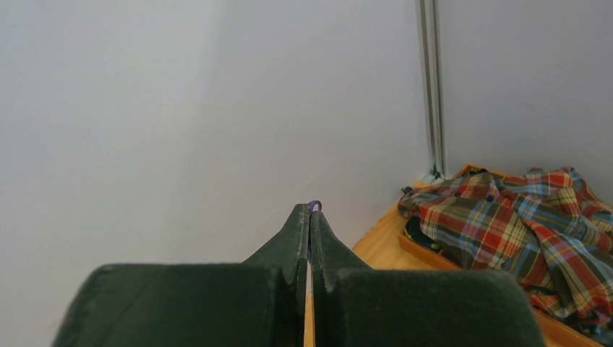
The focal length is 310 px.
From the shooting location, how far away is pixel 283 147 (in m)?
0.491

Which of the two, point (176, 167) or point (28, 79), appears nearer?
point (28, 79)

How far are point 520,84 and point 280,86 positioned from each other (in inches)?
17.31

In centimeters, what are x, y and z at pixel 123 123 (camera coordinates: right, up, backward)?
(-20.6, 5.8, -33.9)

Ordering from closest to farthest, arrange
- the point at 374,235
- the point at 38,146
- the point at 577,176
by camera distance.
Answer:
the point at 38,146
the point at 577,176
the point at 374,235

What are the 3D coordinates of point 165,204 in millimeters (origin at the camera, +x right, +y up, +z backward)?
(-187, -35, -398)

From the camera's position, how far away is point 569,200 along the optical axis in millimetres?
451

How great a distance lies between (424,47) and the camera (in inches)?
24.75

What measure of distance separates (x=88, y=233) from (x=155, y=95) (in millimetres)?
175

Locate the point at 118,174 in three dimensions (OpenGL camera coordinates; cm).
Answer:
(-22.0, 0.2, -35.2)

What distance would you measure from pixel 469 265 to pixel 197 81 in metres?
0.479

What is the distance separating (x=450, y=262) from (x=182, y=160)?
475 mm

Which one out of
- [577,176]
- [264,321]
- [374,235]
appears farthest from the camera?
[374,235]

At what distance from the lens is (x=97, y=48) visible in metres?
0.303

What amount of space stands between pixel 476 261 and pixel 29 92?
0.582 metres

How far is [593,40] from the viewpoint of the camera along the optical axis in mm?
454

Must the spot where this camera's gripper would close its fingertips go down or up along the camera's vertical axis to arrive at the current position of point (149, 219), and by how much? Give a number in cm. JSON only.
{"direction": "down", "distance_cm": 3.5}

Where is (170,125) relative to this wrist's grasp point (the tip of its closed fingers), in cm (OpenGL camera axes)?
(-16.9, 8.0, -22.2)

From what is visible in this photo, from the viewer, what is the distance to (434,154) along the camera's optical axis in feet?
2.610

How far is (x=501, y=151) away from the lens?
0.665m

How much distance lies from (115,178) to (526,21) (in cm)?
64.0

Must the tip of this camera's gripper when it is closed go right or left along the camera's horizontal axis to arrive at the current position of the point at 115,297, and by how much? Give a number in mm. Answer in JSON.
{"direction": "left", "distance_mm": 20}

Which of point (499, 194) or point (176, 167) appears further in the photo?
point (499, 194)

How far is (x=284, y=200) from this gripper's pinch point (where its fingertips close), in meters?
0.383

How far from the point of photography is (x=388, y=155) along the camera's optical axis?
683 mm

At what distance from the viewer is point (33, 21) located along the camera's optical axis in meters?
0.270
